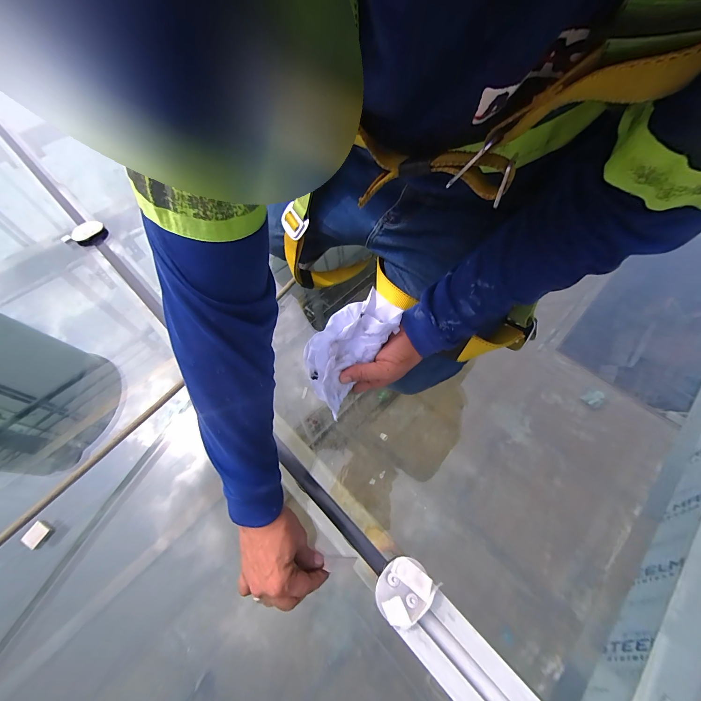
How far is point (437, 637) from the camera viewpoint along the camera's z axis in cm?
36.9

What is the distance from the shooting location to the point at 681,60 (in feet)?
0.479

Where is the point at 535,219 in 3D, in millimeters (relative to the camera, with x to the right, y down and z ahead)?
(180, -128, 292)

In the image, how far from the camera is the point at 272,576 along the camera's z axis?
12.92 inches

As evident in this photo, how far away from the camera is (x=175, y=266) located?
0.734 feet

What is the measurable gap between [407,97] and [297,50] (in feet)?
0.242

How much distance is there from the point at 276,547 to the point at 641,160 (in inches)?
18.43

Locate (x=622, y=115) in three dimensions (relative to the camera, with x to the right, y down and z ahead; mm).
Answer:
(209, -180, 231)

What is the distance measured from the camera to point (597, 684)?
0.502 m

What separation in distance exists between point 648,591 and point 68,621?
1.333 m

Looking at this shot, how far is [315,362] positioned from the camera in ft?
1.238

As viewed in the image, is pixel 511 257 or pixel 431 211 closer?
pixel 511 257

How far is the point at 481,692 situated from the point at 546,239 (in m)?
0.503

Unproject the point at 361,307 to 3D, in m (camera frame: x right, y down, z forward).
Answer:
(0.014, -0.056, 0.392)

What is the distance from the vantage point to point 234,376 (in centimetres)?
27.6

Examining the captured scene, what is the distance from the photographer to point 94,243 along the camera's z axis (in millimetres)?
742

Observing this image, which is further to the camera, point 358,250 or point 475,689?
point 358,250

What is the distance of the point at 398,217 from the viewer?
43.3 cm

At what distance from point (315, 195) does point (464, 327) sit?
32.2cm

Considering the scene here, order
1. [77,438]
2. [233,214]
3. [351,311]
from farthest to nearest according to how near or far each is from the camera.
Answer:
[77,438], [351,311], [233,214]

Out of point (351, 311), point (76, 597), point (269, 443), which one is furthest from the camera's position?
point (76, 597)

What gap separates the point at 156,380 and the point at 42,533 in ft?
2.180

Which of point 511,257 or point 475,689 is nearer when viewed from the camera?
point 511,257
